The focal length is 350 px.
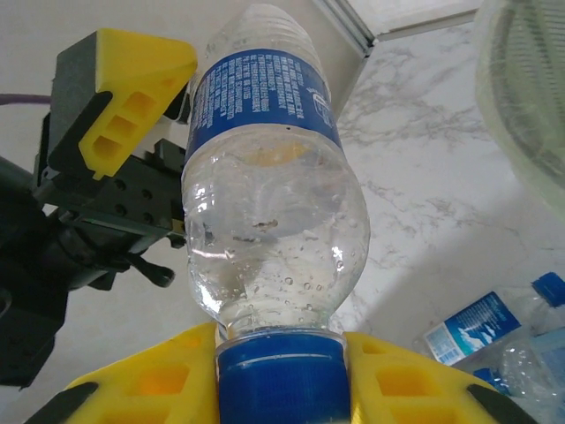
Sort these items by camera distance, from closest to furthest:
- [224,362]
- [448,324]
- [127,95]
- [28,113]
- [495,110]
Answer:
[224,362], [127,95], [495,110], [448,324], [28,113]

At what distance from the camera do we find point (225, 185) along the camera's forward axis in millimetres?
84

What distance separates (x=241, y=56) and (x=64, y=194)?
0.317 ft

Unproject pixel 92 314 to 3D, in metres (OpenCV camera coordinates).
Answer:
(-0.338, 0.178, 0.613)

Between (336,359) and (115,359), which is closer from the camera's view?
(336,359)

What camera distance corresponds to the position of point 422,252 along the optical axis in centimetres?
48.6

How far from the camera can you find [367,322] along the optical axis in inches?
19.73

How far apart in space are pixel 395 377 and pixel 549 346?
328mm

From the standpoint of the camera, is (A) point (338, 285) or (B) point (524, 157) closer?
(A) point (338, 285)

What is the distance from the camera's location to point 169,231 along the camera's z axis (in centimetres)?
19.9

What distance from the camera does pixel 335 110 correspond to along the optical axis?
80.9cm

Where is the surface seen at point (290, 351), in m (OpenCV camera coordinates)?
(0.002, 0.026, 0.067)

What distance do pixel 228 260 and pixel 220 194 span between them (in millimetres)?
16

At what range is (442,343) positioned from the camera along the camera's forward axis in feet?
1.21

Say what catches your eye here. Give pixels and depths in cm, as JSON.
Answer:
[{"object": "bottle", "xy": [274, 222], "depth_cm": 7.9}]

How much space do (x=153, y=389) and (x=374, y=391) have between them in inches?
1.76

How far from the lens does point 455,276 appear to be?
43.9 centimetres

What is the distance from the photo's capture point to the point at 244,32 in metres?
0.12
